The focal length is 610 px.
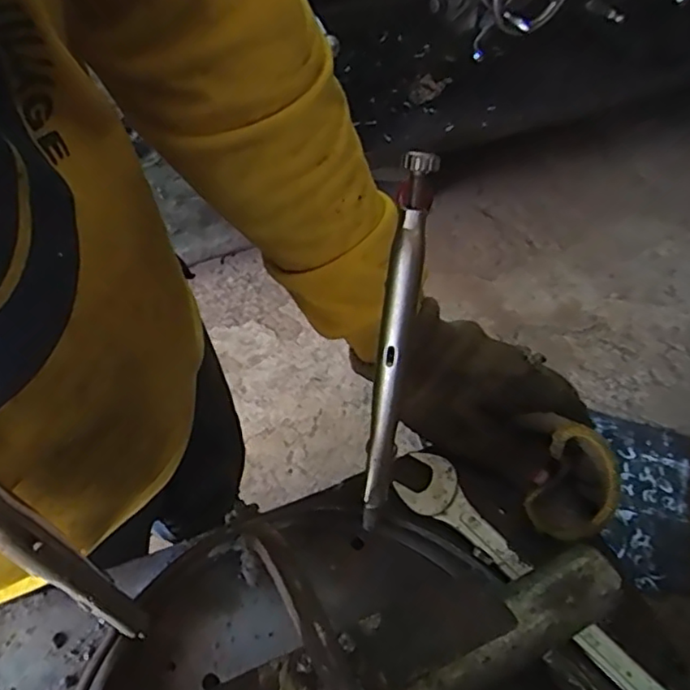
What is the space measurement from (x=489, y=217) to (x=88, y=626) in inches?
67.16

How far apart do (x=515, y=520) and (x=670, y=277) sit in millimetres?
1597

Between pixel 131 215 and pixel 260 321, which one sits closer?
pixel 131 215

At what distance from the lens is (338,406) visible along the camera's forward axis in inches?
54.42

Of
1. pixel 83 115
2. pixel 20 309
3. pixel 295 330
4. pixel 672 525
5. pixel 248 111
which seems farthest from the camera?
pixel 295 330

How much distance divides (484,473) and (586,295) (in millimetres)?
1385

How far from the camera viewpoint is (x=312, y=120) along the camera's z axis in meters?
0.301

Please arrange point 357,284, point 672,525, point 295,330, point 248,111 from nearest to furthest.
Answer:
point 248,111
point 357,284
point 672,525
point 295,330

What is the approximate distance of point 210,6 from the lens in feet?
0.832

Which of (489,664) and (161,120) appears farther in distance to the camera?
(161,120)

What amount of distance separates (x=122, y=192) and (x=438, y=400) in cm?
20.2

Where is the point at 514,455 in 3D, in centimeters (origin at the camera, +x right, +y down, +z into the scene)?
(9.7, 6.3, 34.7)

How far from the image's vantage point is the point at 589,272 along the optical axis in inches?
66.11

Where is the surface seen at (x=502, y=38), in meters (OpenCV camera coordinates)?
(0.526, -1.022, 2.024)

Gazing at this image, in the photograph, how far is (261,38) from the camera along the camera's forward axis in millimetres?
265

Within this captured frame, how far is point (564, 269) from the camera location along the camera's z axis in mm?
1702

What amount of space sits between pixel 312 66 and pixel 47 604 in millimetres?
289

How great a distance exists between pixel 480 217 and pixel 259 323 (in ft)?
2.528

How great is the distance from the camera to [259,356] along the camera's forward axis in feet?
4.745

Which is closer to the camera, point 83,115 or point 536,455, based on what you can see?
point 83,115

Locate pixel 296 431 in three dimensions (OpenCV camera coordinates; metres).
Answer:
(-0.106, 0.189, 1.329)

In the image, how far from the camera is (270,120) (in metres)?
0.292

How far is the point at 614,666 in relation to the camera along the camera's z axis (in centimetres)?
30.3
